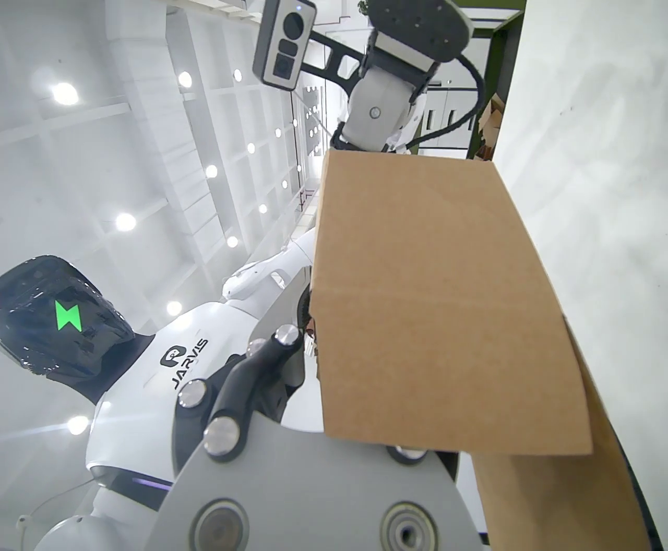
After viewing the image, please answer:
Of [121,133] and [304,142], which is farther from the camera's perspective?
[304,142]

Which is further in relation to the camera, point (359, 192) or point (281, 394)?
point (359, 192)

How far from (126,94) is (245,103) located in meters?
2.087

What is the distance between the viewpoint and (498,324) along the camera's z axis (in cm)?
6.8

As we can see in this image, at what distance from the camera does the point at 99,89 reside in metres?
2.982

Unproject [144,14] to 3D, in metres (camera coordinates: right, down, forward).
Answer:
(-2.514, -3.216, 2.901)

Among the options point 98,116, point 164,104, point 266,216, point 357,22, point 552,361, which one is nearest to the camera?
point 552,361

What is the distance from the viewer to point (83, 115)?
281.7 centimetres

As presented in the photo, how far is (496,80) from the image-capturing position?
2.602 feet

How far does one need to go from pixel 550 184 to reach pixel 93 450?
0.713 meters

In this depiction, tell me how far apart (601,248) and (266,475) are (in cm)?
38.1

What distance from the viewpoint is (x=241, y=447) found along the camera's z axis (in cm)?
5.4

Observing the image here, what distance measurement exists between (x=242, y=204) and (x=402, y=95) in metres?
5.423

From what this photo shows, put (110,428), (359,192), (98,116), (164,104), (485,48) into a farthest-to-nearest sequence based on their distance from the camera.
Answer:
(164,104) > (98,116) > (485,48) > (110,428) > (359,192)

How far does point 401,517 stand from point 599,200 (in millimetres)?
378

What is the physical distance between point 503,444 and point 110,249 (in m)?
4.488

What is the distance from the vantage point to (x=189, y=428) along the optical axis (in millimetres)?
63

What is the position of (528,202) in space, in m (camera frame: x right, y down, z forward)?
(0.321, -0.092, 0.396)

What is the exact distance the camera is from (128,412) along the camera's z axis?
27.8cm

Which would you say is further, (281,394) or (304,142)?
(304,142)

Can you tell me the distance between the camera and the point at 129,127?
3.291 m

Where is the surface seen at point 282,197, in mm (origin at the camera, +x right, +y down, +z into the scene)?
(-1325, -1590, 6393)

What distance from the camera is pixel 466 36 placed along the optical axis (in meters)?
0.119
